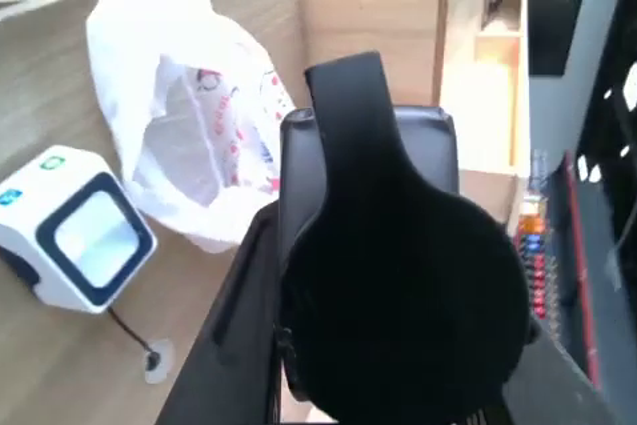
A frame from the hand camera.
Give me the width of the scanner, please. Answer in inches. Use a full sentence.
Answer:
In reality, the scanner is 4.0 inches wide.
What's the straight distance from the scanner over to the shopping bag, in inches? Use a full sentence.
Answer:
The scanner and the shopping bag are 10.7 inches apart.
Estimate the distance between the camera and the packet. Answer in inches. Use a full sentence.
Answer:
Along the camera's viewing axis, the packet is 21.0 inches out.
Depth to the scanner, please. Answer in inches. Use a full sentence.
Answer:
The distance between the lens and the scanner is 13.5 inches.
